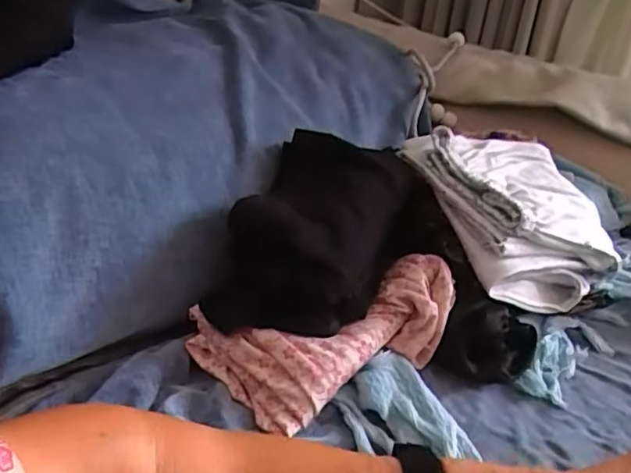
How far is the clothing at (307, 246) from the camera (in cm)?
56.9
